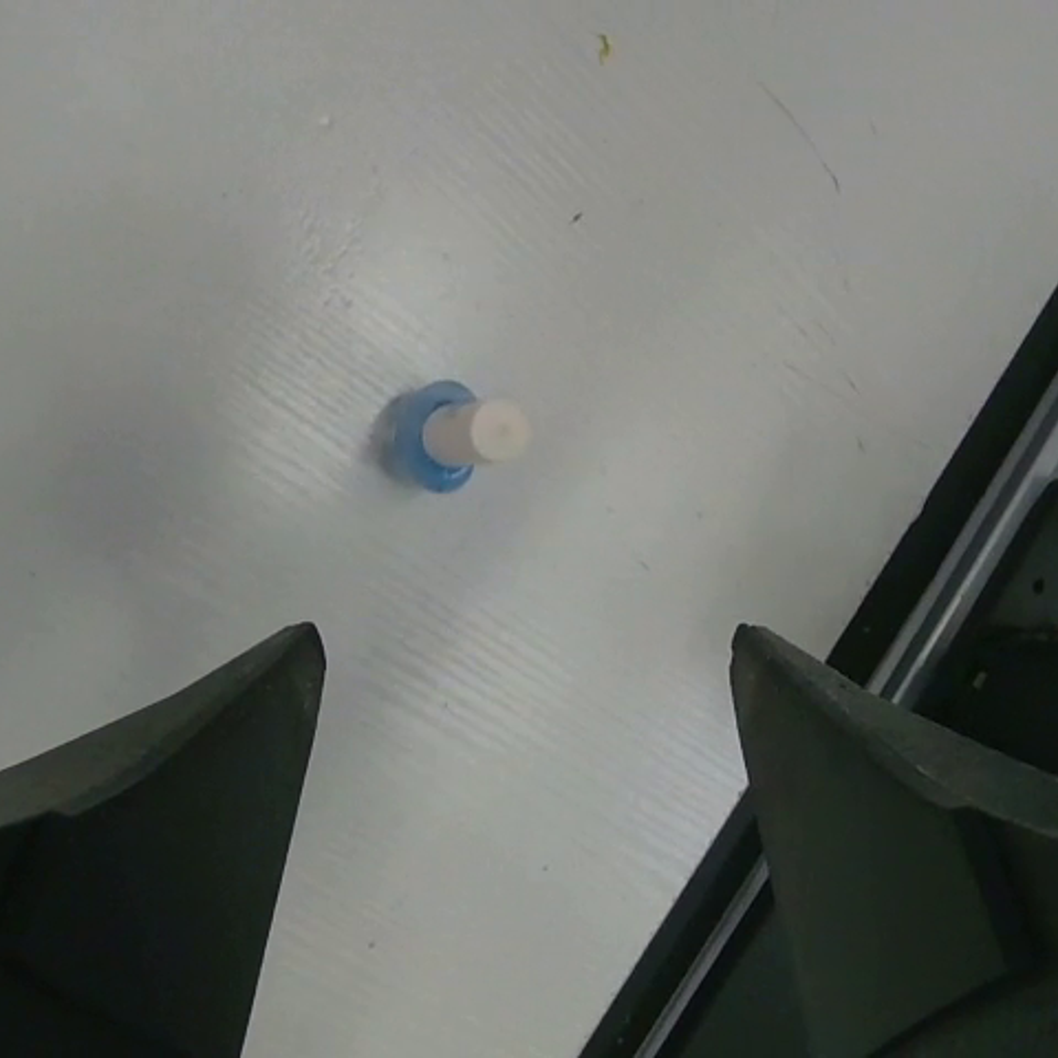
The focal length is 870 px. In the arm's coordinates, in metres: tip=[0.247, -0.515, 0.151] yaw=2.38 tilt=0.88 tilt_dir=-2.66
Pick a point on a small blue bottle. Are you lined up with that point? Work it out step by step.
Small blue bottle: at (448, 430)
Going straight down, the gripper lands at: (377, 570)
Offset right in the image ~ 0.009 m
Offset up in the image ~ 0.041 m
Image right, in the arm's axes = (cos(yaw), sin(yaw)) = (cos(2.38), sin(2.38)) = (-0.724, 0.690)
Image up, in the arm's axes = (-sin(yaw), cos(yaw)) = (-0.690, -0.724)
Move = offset right * image right + offset up * image up = 0.009 * (-0.724, 0.690) + 0.041 * (-0.690, -0.724) = (-0.035, -0.023) m
Target = tip + move = (0.247, -0.515) + (-0.035, -0.023) = (0.212, -0.538) m
Length of the move = sqrt((-0.035)**2 + (-0.023)**2) = 0.042 m
Lined up (within 0.02 m)? 0.042 >= 0.02, so no
